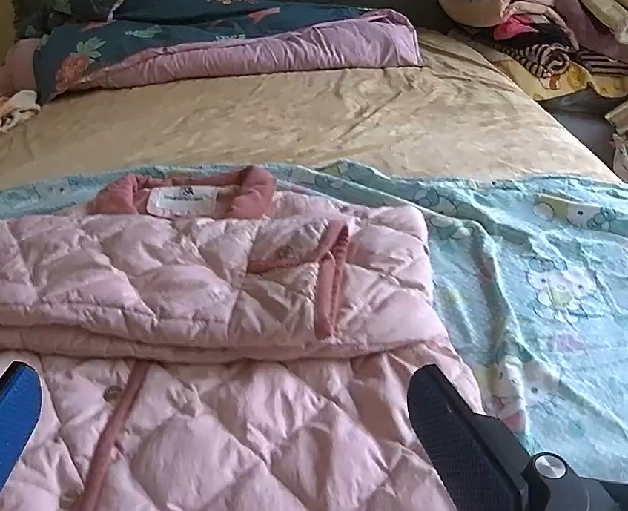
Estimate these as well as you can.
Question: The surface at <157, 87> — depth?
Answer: As far as I can tell, the surface at <157, 87> is 46.6 in from the camera.

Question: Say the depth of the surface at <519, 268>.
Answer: The surface at <519, 268> has a depth from the camera of 18.5 in.

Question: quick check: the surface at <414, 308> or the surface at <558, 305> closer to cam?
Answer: Comparing the surface at <414, 308> with the surface at <558, 305>, the nearer to the camera is the surface at <414, 308>.

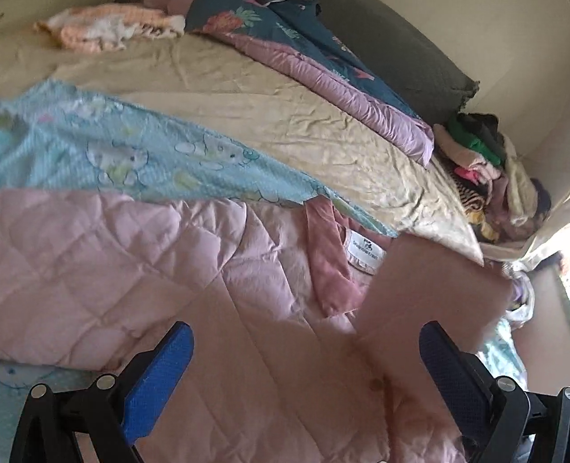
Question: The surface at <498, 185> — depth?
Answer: As far as I can tell, the surface at <498, 185> is 52.2 in from the camera.

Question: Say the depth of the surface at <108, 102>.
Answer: The surface at <108, 102> has a depth from the camera of 14.4 in.

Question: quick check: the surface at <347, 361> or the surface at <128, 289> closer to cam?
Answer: Comparing the surface at <347, 361> with the surface at <128, 289>, the nearer to the camera is the surface at <128, 289>.

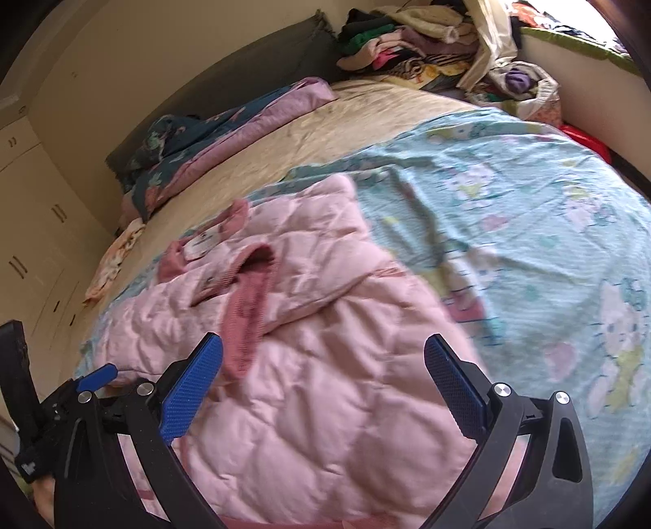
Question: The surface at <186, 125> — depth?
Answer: As far as I can tell, the surface at <186, 125> is 50.9 in from the camera.

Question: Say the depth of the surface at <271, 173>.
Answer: The surface at <271, 173> has a depth from the camera of 23.8 in.

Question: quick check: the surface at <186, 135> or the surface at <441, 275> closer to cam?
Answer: Comparing the surface at <186, 135> with the surface at <441, 275>, the nearer to the camera is the surface at <441, 275>.

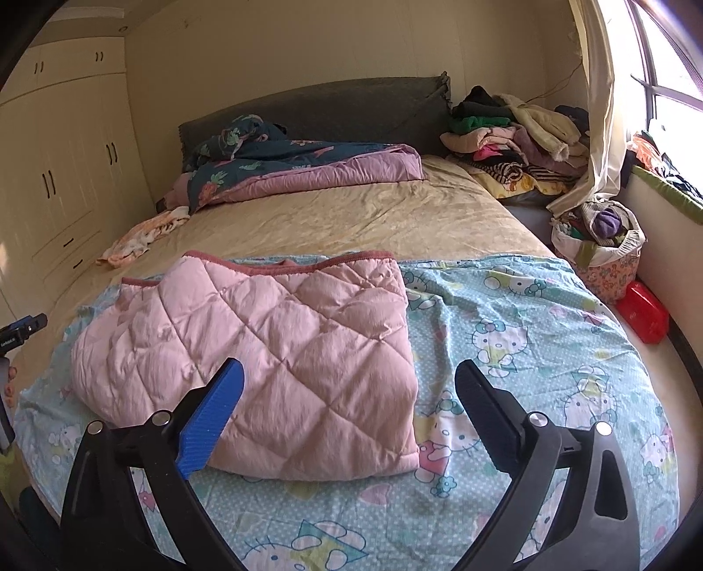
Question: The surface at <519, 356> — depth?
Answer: As far as I can tell, the surface at <519, 356> is 12.5 in from the camera.

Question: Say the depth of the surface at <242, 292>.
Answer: The surface at <242, 292> has a depth from the camera of 12.4 in.

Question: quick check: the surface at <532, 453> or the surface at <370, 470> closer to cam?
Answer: Comparing the surface at <532, 453> with the surface at <370, 470>, the nearer to the camera is the surface at <532, 453>.

